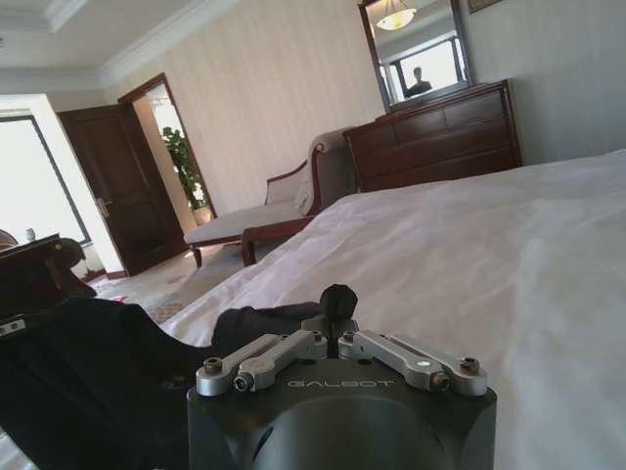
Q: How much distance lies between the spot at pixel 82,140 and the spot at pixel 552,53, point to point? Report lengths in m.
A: 4.54m
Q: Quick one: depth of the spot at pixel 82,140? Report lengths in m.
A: 4.30m
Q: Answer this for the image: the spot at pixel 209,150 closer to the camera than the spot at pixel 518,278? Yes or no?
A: No
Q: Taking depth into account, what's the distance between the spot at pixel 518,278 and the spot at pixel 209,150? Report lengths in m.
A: 4.14m
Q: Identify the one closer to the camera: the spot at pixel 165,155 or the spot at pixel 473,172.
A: The spot at pixel 473,172
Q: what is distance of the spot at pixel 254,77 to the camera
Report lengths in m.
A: 3.68m
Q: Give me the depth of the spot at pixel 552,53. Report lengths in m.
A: 2.52m
